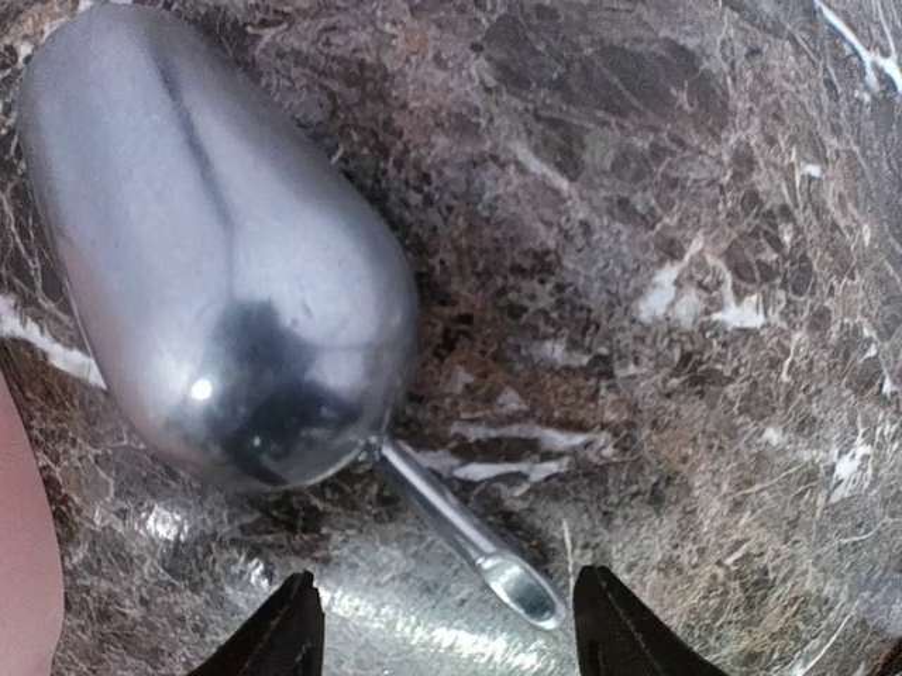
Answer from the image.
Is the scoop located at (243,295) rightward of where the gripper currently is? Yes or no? No.
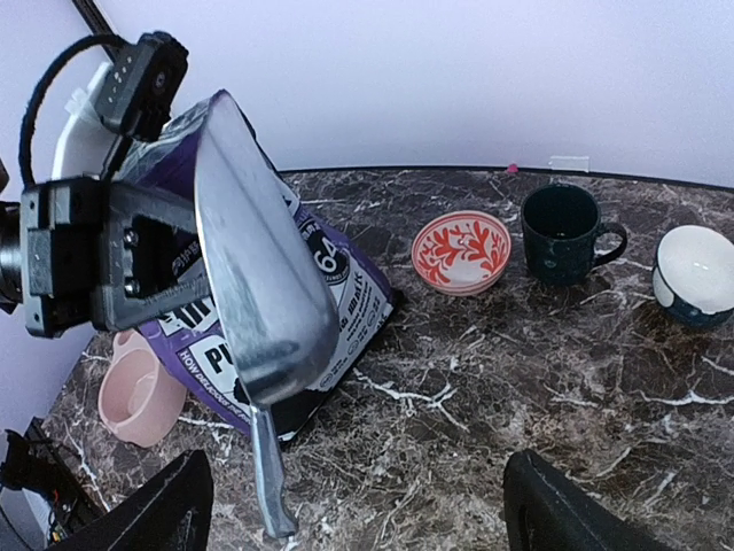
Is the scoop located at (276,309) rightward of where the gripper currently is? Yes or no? No.
